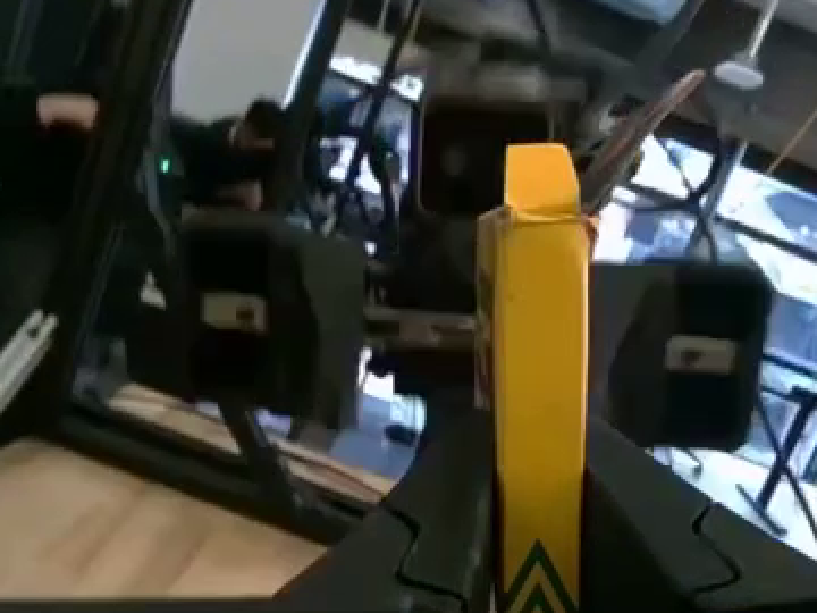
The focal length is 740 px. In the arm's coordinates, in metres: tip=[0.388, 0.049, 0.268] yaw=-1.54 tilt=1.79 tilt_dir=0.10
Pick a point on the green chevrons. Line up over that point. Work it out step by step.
Green chevrons: at (538, 568)
Where the gripper would land: below the image
Gap right in the image ≈ -0.001 m
Gap up in the image ≈ -0.026 m (measured parallel to the ground, though from here the point appears above the landing spot)
Image right, in the arm's axes = (cos(yaw), sin(yaw)) = (cos(-1.54), sin(-1.54)) = (0.031, -1.000)
Image up, in the arm's axes = (-sin(yaw), cos(yaw)) = (1.000, 0.031)
Move = gap right * image right + gap up * image up = -0.001 * (0.031, -1.000) + (-0.026) * (1.000, 0.031) = (-0.026, 0.000) m
Goal = tip + move = (0.388, 0.049) + (-0.026, 0.000) = (0.362, 0.049) m
Length of the move = sqrt((-0.026)^2 + 0.000^2) = 0.026 m
Lined up to begin with (within 0.02 m)? 0.026 >= 0.02, so no
